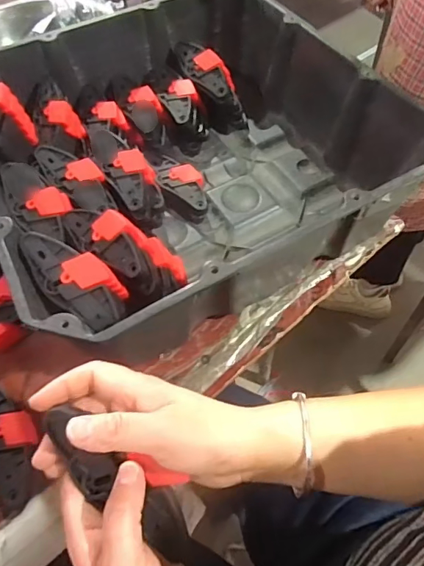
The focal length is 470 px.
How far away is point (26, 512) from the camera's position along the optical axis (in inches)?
16.76

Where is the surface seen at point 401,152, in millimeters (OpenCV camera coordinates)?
(218, -150, 519)

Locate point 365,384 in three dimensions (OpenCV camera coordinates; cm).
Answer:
(38.7, 25.0, 120.5)

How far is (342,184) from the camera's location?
24.36 inches

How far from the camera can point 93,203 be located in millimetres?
531

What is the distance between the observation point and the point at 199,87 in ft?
2.05

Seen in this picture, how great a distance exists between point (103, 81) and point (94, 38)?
0.06 meters

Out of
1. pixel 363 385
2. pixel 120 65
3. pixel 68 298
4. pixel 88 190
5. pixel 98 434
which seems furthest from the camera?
pixel 363 385

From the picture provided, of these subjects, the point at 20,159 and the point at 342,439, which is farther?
the point at 20,159

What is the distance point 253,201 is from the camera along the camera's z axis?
596mm

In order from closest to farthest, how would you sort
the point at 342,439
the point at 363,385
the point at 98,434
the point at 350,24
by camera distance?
the point at 98,434
the point at 342,439
the point at 363,385
the point at 350,24

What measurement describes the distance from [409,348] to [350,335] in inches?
5.79

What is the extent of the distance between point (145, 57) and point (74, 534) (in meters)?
0.60

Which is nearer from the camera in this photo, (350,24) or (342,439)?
(342,439)

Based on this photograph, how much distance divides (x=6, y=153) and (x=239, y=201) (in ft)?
0.94

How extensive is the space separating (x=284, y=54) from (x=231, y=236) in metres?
0.27

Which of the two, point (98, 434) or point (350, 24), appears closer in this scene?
point (98, 434)

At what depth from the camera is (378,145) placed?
0.55 metres

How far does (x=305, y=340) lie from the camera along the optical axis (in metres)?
1.26

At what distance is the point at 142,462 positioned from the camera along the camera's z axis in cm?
31.6

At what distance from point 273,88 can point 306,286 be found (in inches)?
12.62

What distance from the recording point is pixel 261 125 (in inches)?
26.76

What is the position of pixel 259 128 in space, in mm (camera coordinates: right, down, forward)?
(71, -231, 673)
